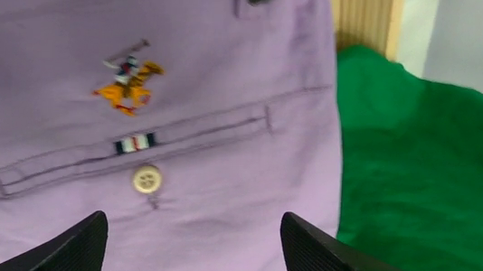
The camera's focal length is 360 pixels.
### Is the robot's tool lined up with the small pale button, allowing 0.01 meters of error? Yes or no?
no

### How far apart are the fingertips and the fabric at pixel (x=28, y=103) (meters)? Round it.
The straight-line distance between the gripper tips and the fabric at pixel (x=28, y=103) is 0.08 meters.

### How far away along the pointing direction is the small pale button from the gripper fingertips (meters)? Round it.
The axial distance from the jaws to the small pale button is 0.03 meters.

